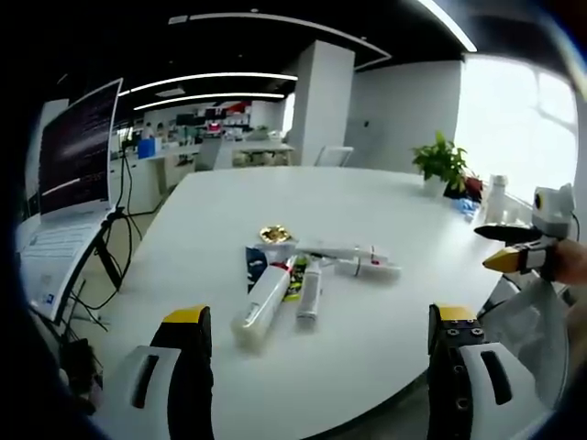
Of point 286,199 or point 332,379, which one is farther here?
point 286,199

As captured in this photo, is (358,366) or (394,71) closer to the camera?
(358,366)

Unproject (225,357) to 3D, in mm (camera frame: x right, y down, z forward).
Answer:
(-108, 161, 179)

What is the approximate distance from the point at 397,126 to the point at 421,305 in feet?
9.786

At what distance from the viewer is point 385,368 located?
0.600 ft

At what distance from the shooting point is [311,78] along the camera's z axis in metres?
2.194

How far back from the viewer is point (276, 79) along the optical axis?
449.6 centimetres

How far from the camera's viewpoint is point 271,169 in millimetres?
1070

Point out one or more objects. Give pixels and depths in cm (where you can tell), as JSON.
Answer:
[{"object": "slimmer white tube", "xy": [308, 291], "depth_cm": 26.6}, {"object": "potted plant", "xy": [445, 165], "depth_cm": 86.9}, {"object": "gold-lidded jar", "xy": [271, 236], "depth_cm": 43.2}, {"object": "laptop", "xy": [78, 150]}, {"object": "white bottle", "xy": [500, 200]}, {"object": "large white tube", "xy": [262, 303], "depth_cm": 22.4}]

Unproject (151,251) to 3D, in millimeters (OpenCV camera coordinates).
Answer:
(-362, 59, 319)

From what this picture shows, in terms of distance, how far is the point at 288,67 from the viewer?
355.3 centimetres

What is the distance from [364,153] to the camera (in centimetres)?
322.5

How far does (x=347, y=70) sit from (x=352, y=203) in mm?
2845

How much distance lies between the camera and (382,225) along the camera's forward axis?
21.80 inches

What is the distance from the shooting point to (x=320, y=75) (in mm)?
2209

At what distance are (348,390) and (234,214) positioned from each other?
1.644 ft

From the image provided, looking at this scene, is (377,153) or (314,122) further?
(377,153)

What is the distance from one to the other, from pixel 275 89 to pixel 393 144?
4449mm
